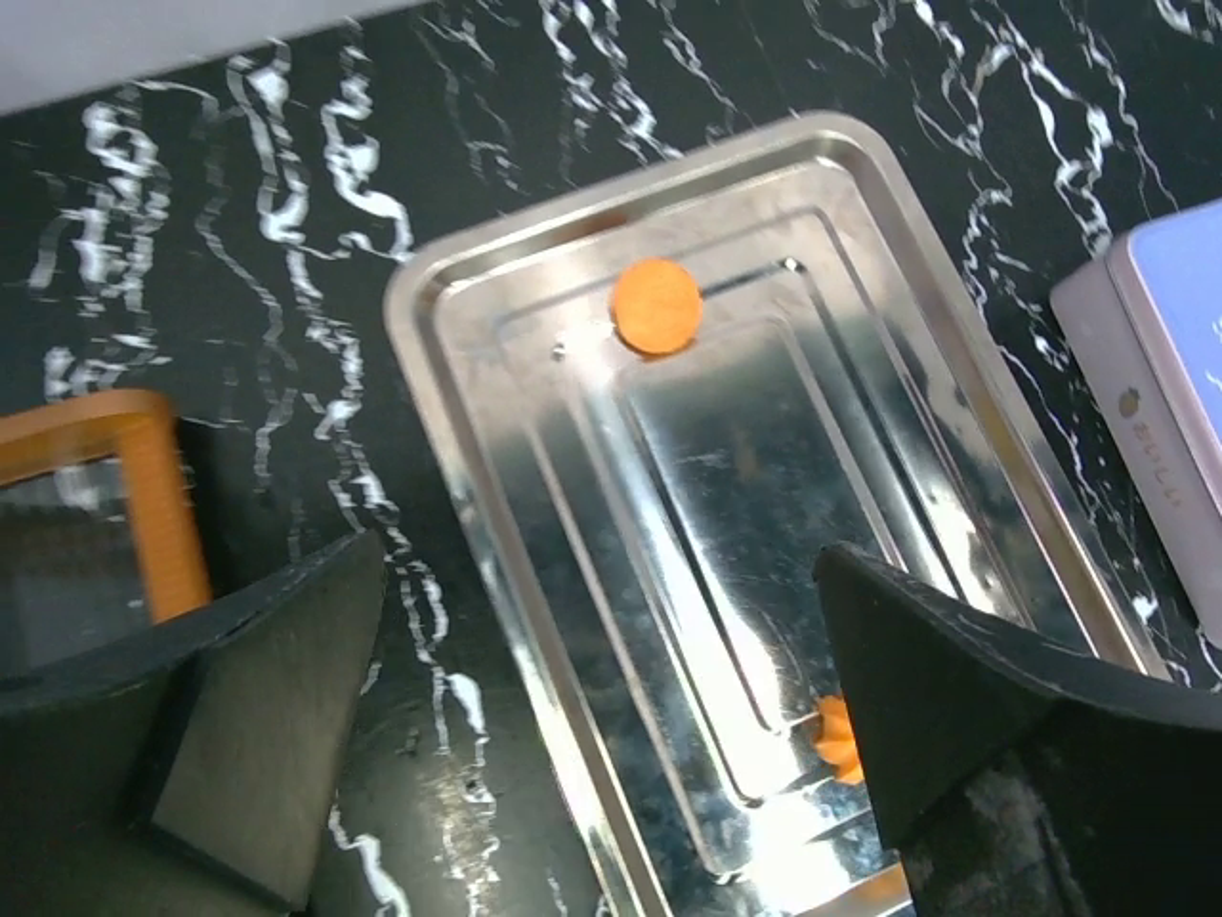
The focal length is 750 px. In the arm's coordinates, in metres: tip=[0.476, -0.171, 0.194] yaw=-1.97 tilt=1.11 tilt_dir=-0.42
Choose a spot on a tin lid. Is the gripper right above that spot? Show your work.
Tin lid: at (1165, 266)
Spot straight below the gripper: (582, 608)
Gap right in the image: about 0.243 m
Gap up in the image: about 0.144 m
Image right, in the arm's axes = (cos(yaw), sin(yaw)) = (cos(-1.97), sin(-1.97)) = (-0.389, -0.921)
Image up, in the arm's axes = (-sin(yaw), cos(yaw)) = (0.921, -0.389)
Move = gap right * image right + gap up * image up = 0.243 * (-0.389, -0.921) + 0.144 * (0.921, -0.389) = (0.038, -0.280) m
New position = tip + move = (0.476, -0.171) + (0.038, -0.280) = (0.514, -0.451) m
Length of the move = sqrt(0.038^2 + (-0.280)^2) = 0.283 m
Lined up (within 0.02 m)? 0.283 >= 0.02, so no
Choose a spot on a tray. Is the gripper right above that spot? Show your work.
Tray: at (652, 505)
Spot straight below the gripper: (582, 608)
Gap right in the image: about 0.029 m
Gap up in the image: about 0.046 m
Image right, in the arm's axes = (cos(yaw), sin(yaw)) = (cos(-1.97), sin(-1.97)) = (-0.389, -0.921)
Image up, in the arm's axes = (-sin(yaw), cos(yaw)) = (0.921, -0.389)
Move = gap right * image right + gap up * image up = 0.029 * (-0.389, -0.921) + 0.046 * (0.921, -0.389) = (0.031, -0.045) m
New position = tip + move = (0.476, -0.171) + (0.031, -0.045) = (0.507, -0.216) m
Length of the move = sqrt(0.031^2 + (-0.045)^2) = 0.055 m
Lined up (within 0.02 m)? 0.055 >= 0.02, so no
